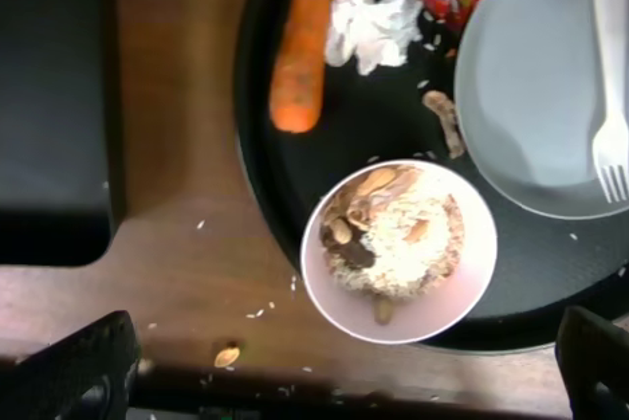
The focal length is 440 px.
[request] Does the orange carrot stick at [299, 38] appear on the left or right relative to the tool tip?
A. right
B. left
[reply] B
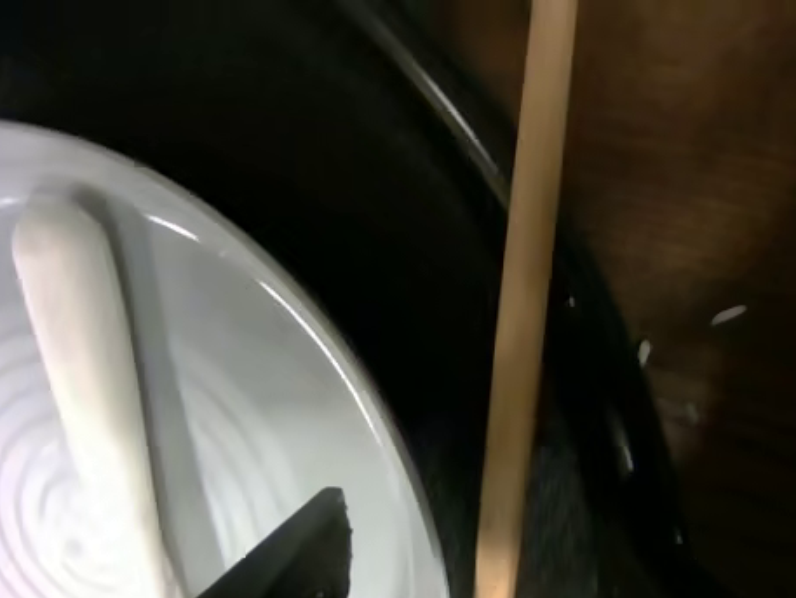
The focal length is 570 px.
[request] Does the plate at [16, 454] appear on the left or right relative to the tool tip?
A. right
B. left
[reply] B
